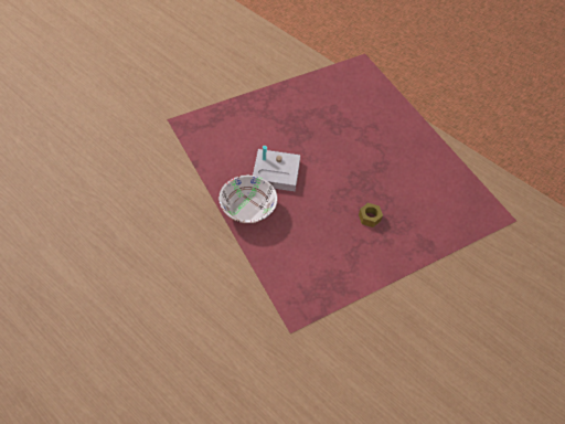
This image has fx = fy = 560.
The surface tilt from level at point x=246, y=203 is 0 deg.
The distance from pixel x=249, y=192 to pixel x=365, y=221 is 18.9 cm.
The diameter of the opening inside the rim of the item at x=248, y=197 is 8.3 cm.
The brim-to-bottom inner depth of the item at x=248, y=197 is 2.8 cm.
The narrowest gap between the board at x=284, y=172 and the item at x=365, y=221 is 10.9 cm.
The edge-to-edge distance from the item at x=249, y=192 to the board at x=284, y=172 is 1.1 cm.
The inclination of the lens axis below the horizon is 55 deg.
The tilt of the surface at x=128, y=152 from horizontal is 0 deg.
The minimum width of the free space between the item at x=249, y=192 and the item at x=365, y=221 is 13.3 cm.
